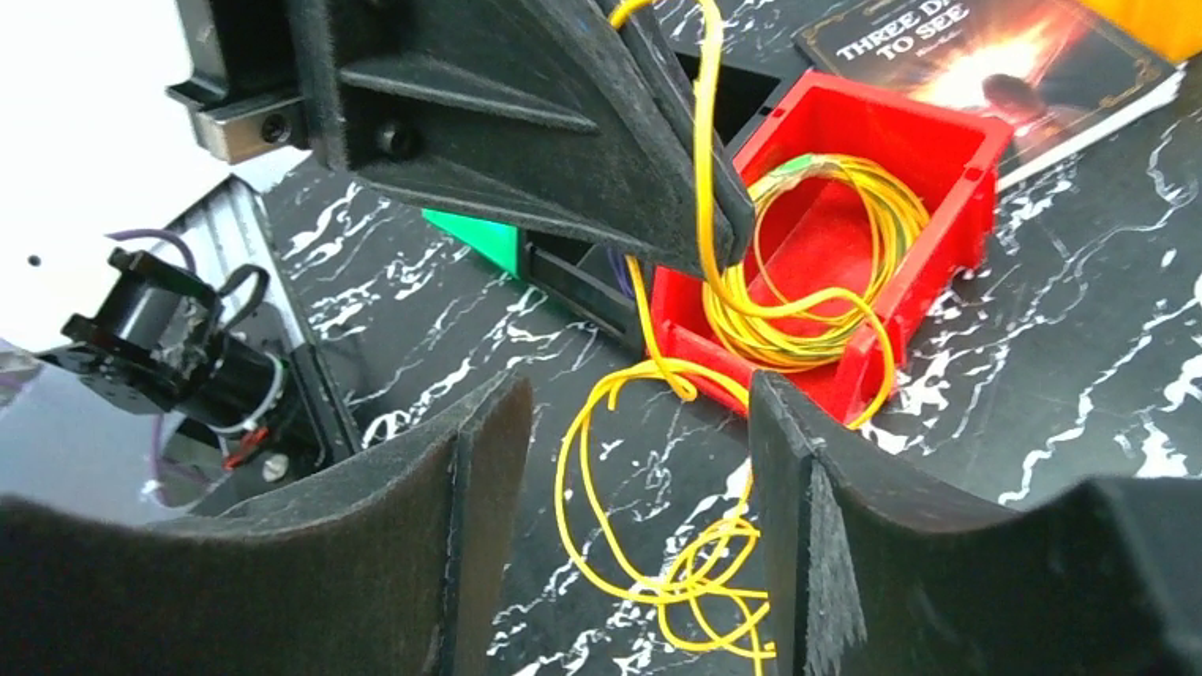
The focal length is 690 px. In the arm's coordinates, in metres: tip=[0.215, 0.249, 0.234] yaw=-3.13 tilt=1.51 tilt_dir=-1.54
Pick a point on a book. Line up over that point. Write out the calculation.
Book: pixel (969, 35)
Spot straight below the gripper: (817, 605)
Offset right in the image ≈ 0.156 m
Offset up in the image ≈ 0.336 m
Image right, in the arm's axes = (cos(yaw), sin(yaw)) = (cos(-3.13), sin(-3.13)) = (-1.000, -0.012)
Image up, in the arm's axes = (-sin(yaw), cos(yaw)) = (0.012, -1.000)
Move = offset right * image right + offset up * image up = 0.156 * (-1.000, -0.012) + 0.336 * (0.012, -1.000) = (-0.152, -0.338) m
Target = tip + move = (0.215, 0.249) + (-0.152, -0.338) = (0.063, -0.089) m
Length of the move = sqrt((-0.152)^2 + (-0.338)^2) = 0.371 m
Lined up before the move (within 0.02 m)? 0.371 >= 0.02, so no
